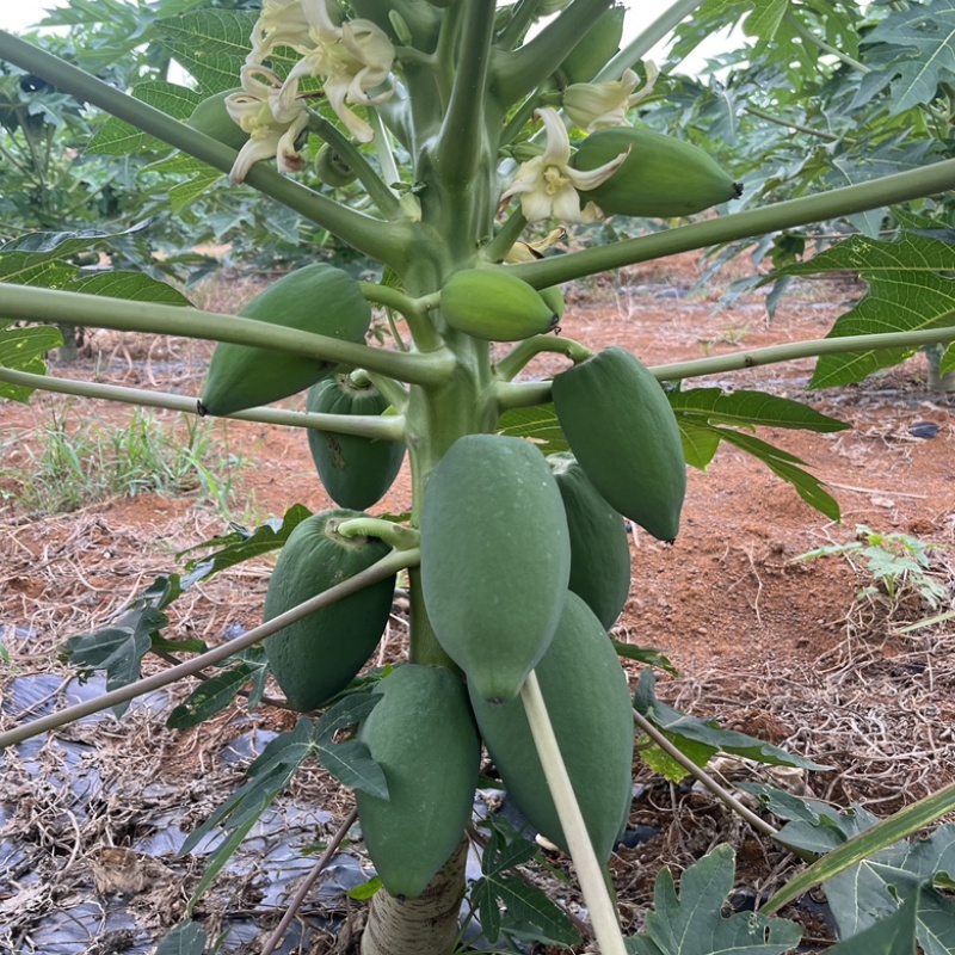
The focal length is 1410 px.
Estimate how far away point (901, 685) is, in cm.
176.3
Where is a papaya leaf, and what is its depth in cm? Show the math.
Position in the image: (250, 799)
Edge pixels: (188, 911), (309, 722)
Size in pixels = sqrt((309 - 188)^2 + (911 - 722)^2) = 224 px
True size ≈ 17.7 cm
Depth = focal length * true size / size in pixels = 1410 * 17.7 / 224 = 111.4 cm
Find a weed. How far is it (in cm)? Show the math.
Position in the image: (889, 566)
Edge pixels: (800, 554), (947, 591)
Size in pixels = sqrt((947 - 800)^2 + (591 - 554)^2) = 152 px
True size ≈ 21.0 cm
Depth = focal length * true size / size in pixels = 1410 * 21.0 / 152 = 194.8 cm
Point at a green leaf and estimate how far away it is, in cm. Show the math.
Position in the image: (708, 731)
Edge pixels: (634, 700), (825, 769)
Size in pixels = sqrt((825 - 634)^2 + (769 - 700)^2) = 203 px
True size ≈ 18.7 cm
Depth = focal length * true size / size in pixels = 1410 * 18.7 / 203 = 129.9 cm
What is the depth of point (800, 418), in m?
1.307
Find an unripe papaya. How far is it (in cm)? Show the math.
Position in the image: (493, 559)
Edge pixels: (491, 435), (498, 700)
Size in pixels = sqrt((498 - 491)^2 + (700 - 435)^2) = 265 px
True size ≈ 18.7 cm
Depth = focal length * true size / size in pixels = 1410 * 18.7 / 265 = 99.5 cm
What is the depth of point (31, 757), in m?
1.733
